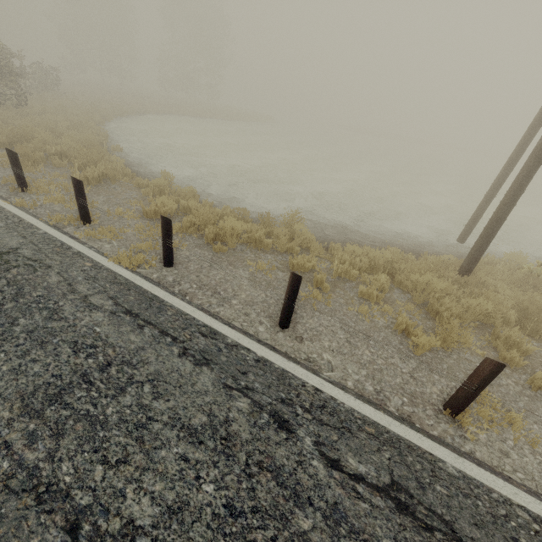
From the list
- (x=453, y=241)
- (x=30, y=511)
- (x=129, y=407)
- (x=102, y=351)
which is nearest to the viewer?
(x=30, y=511)

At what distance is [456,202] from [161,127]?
21874 mm

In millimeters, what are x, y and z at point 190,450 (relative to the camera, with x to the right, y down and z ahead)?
(-737, 1658, 2496)

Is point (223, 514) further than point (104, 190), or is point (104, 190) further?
point (104, 190)

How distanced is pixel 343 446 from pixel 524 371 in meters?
3.79

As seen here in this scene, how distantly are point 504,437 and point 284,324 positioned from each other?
122 inches

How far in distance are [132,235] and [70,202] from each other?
222 cm

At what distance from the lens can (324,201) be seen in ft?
38.2

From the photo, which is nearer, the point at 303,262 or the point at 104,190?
the point at 303,262

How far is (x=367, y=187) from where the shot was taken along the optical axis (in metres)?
15.8

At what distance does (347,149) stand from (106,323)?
106ft

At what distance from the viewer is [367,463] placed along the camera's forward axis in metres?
2.69

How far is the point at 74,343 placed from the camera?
325cm

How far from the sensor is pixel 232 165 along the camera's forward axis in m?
14.7

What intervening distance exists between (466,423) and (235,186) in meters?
10.4

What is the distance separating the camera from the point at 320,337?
170 inches

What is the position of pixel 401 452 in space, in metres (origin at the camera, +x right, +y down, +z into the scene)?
(1.38, 1.91, 2.85)

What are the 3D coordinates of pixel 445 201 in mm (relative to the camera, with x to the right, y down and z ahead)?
(10426, -4165, 16156)

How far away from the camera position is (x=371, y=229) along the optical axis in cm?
962

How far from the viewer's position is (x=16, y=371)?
284 cm

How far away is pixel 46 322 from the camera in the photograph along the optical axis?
3443 millimetres

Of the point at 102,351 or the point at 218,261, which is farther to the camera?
the point at 218,261

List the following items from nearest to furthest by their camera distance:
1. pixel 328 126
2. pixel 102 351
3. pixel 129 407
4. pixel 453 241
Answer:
pixel 129 407 → pixel 102 351 → pixel 453 241 → pixel 328 126
